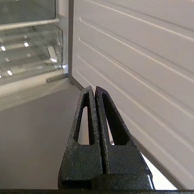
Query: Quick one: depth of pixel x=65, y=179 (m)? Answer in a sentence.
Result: The camera sees pixel x=65, y=179 at a depth of 0.065 meters.
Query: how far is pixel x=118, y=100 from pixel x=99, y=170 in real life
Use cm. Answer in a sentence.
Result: Taking depth into account, pixel x=99, y=170 and pixel x=118, y=100 are 39.4 centimeters apart.
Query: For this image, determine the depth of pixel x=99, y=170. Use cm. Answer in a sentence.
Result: The distance between the lens and pixel x=99, y=170 is 7.0 centimeters.
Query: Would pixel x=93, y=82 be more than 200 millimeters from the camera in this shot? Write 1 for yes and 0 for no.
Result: 1
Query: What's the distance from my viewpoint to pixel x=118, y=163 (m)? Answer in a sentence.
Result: Pixel x=118, y=163 appears at a camera distance of 0.073 meters.
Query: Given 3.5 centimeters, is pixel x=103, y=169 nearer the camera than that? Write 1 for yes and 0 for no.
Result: 0
